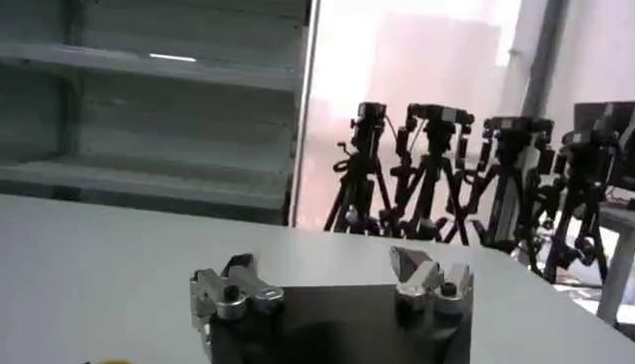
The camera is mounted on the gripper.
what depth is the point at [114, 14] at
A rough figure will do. 52 in
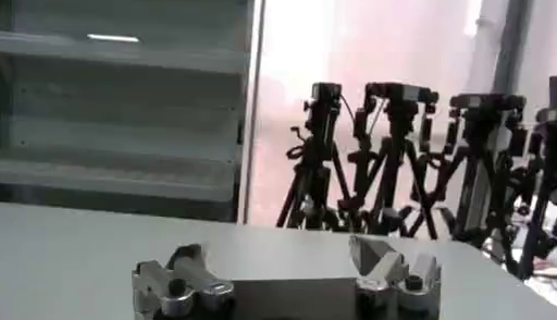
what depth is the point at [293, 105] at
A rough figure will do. 56 in
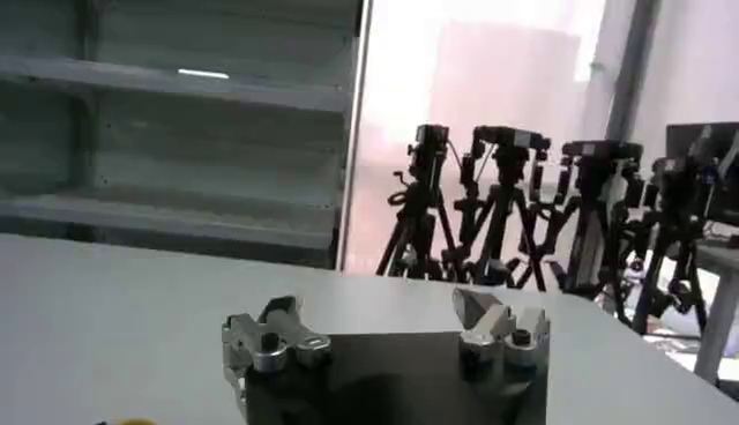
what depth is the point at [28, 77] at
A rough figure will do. 42 in
